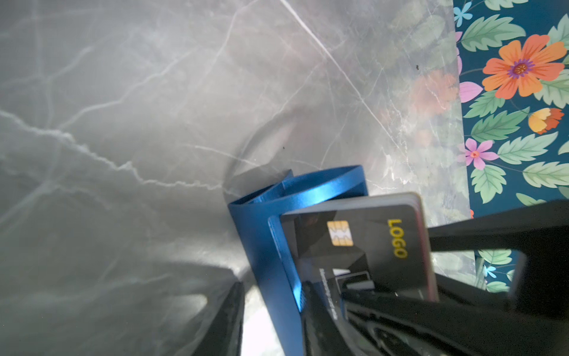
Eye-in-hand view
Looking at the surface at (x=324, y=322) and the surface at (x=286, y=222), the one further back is the surface at (x=286, y=222).
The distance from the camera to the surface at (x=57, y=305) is 6 cm.
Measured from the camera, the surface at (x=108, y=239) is 7 cm away.
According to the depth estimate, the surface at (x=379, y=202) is 7 cm from the camera.
